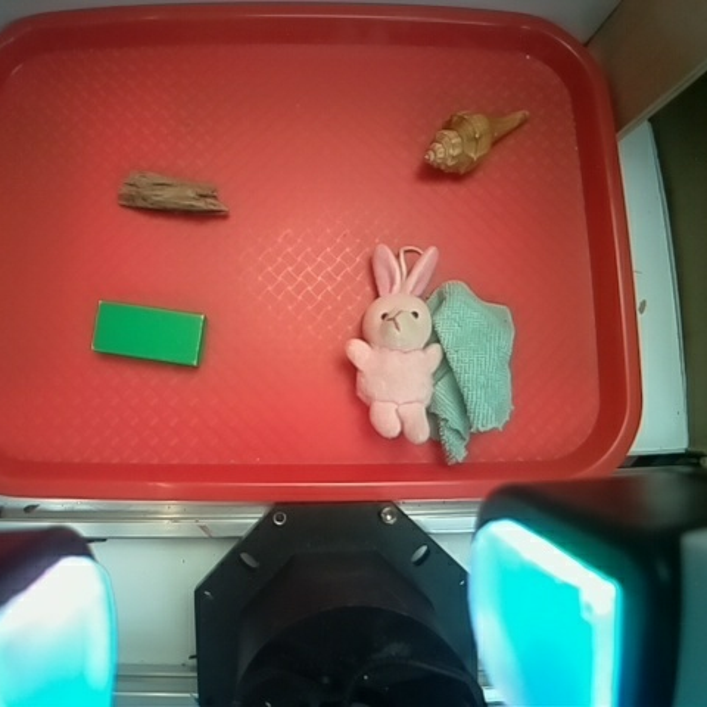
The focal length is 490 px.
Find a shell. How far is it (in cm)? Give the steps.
Pixel: (473, 143)
Endpoints: (456, 114), (488, 150)
Size in the image = sqrt((488 - 456)^2 + (150 - 114)^2) = 48 px
Physical size: about 2.9 cm
Depth = focal length * physical size / size in the image = 490 * 2.9 / 48 = 29.6 cm
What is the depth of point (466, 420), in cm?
25.4
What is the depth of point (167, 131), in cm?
29.7
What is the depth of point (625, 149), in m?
0.315
